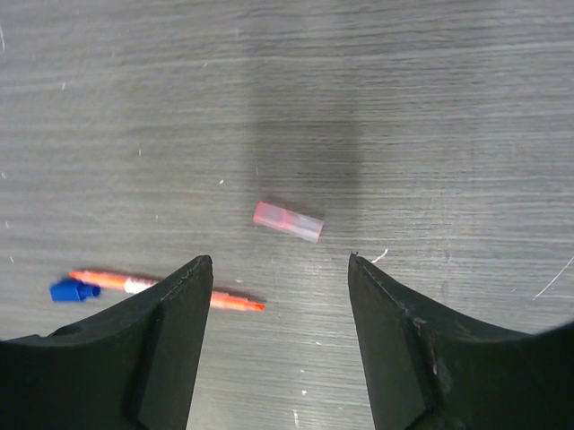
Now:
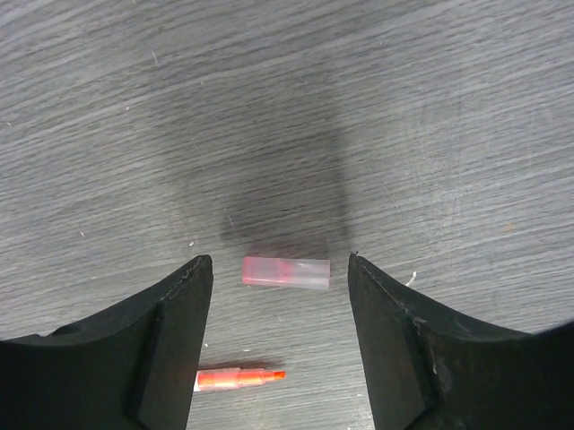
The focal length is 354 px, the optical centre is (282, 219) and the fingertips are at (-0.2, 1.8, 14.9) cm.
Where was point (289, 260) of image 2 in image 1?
[293, 213]
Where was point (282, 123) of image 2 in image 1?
[316, 106]
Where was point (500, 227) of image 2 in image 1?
[460, 229]
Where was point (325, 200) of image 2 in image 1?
[332, 173]
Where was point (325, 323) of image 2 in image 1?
[306, 274]
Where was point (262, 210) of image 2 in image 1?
[282, 168]
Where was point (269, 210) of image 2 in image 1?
[288, 170]
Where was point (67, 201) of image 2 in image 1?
[136, 124]
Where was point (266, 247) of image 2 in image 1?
[278, 199]
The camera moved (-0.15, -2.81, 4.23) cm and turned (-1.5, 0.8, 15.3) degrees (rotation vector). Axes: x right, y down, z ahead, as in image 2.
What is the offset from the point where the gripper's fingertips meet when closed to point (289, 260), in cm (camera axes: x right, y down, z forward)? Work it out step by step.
Same point in image 1: (293, 213)
Lens distortion: small
Corrected for the turn = (293, 213) rotated by (1.5, -0.8, -15.3) degrees = (285, 202)
Parallax in y = 202 - 260 = -58 px
Pixels from centre = 202 - 219 = -17 px
Depth = (focal length × move down - pixels from centre × move ahead) / parallax = (354 × (-2.81) - (-17) × 4.23) / (-58) = (-994.74 - (-71.91)) / (-58) = -922.83 / (-58) = 15.9 cm
Right of the camera = (x - centre x) × depth / focal length = (289 - 282) × 15.9 / 354 = 0.3 cm
Down from the camera = (y - centre y) × depth / focal length = (260 - 219) × 15.9 / 354 = 1.8 cm
Offset = (right, down, depth) - fingertips = (0.3, 1.8, 15.9) - (-0.2, 1.8, 14.9) = (0.5, 0.0, 1.0) cm
If I closed now, would that point be between the fingertips? maybe
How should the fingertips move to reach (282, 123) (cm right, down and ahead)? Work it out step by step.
Same point in image 1: (316, 106)
Lens distortion: small
Corrected for the turn = (316, 106) rotated by (1.5, -0.8, -15.3) degrees = (279, 92)
Parallax in y = 92 - 123 = -31 px
Pixels from centre = 92 - 219 = -127 px
Depth = (focal length × move down - pixels from centre × move ahead) / parallax = (354 × (-2.81) - (-127) × 4.23) / (-31) = (-994.74 - (-537.21)) / (-31) = -457.53 / (-31) = 14.8 cm
Right of the camera = (x - centre x) × depth / focal length = (282 - 282) × 14.8 / 354 = 0.0 cm
Down from the camera = (y - centre y) × depth / focal length = (123 - 219) × 14.8 / 354 = -4.0 cm
Offset = (right, down, depth) - fingertips = (0.0, -4.0, 14.8) - (-0.2, 1.8, 14.9) = (0.2, -5.8, -0.1) cm
If I closed now, would that point be between the fingertips? no
